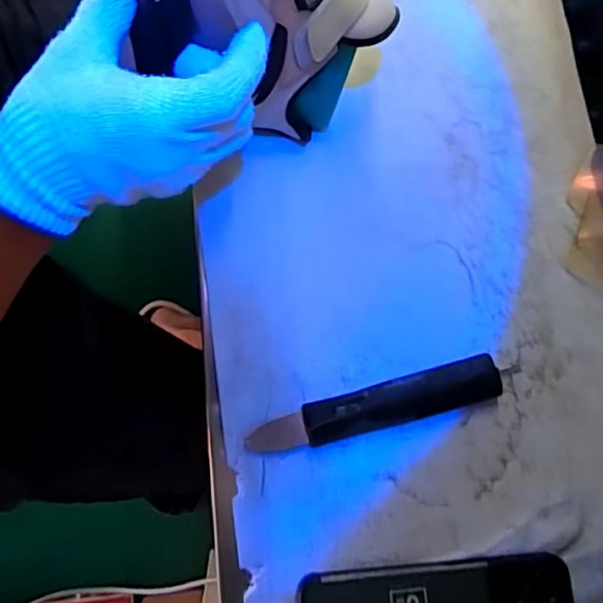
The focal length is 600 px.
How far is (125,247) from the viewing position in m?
0.909

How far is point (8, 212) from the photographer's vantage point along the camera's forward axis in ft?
1.055

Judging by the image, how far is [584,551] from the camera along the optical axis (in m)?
0.407

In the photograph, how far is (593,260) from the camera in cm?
43.0

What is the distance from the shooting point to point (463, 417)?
16.28 inches

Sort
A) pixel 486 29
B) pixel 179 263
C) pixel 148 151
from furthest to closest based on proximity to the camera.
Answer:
pixel 179 263, pixel 486 29, pixel 148 151

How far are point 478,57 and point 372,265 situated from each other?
0.184 metres

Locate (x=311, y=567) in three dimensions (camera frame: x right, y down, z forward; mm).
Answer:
(6, 160, 397)

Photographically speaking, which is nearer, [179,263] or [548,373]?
[548,373]

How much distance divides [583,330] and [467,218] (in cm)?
11.1

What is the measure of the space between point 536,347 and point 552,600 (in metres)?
0.150

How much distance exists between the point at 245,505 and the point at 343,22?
0.998 ft

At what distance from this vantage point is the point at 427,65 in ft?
1.410

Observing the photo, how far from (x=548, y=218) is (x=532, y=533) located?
0.210 m

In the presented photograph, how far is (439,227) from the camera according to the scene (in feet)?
1.390

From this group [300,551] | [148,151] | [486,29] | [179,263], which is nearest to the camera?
[148,151]

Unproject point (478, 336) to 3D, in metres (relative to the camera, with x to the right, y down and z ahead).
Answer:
(0.122, 0.022, 0.419)

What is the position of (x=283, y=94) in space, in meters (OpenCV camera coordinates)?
(-0.012, -0.134, 0.371)

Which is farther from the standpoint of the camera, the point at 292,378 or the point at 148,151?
the point at 292,378

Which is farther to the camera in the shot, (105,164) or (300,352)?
(300,352)

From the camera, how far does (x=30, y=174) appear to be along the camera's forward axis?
311 millimetres

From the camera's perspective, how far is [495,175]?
43.0cm

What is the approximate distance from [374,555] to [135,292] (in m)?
0.628
